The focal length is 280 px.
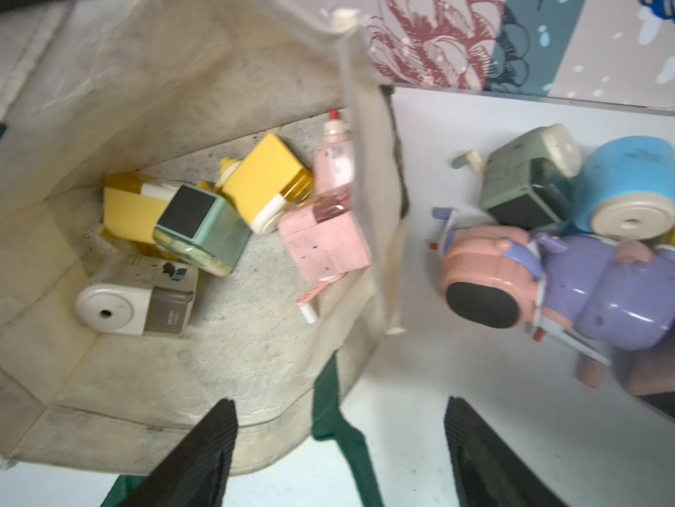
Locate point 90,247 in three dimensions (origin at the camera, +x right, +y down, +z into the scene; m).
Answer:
(-0.250, -0.005, 0.291)

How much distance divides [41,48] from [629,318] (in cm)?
36.4

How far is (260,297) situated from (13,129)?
21.0 cm

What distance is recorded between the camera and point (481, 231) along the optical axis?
243 millimetres

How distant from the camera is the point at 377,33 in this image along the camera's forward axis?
436mm

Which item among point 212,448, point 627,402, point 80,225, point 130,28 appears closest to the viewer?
point 212,448

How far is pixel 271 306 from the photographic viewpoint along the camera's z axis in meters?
0.303

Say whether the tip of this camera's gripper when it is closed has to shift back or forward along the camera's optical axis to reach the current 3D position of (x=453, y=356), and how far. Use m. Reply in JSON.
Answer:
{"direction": "forward", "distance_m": 0.157}

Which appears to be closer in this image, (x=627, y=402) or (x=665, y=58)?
(x=627, y=402)

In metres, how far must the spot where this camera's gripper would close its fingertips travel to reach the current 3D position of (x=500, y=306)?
0.171

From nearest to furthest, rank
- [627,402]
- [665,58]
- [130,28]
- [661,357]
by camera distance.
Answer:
1. [130,28]
2. [661,357]
3. [627,402]
4. [665,58]

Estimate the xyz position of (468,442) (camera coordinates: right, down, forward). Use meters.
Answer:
(0.036, 0.049, 0.078)

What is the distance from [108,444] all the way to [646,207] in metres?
0.420

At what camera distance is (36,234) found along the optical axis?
23.4cm

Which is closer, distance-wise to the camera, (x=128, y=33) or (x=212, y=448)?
(x=212, y=448)

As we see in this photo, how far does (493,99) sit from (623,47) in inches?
5.66

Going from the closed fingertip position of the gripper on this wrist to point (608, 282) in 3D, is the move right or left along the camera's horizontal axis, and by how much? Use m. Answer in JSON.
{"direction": "right", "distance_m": 0.191}

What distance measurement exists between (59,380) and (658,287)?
1.404 ft

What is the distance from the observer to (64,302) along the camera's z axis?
243 millimetres

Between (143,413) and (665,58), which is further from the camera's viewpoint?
(665,58)

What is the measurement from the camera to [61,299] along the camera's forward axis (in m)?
0.241

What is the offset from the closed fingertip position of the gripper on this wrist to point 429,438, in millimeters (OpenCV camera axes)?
(72, 89, 133)

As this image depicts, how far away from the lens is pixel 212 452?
0.262 ft

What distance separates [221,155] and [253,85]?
0.293 ft

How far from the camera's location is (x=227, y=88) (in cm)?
26.0

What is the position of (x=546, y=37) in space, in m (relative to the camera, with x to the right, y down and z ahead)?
(0.270, -0.260, 0.359)

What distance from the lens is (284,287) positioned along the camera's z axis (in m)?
0.310
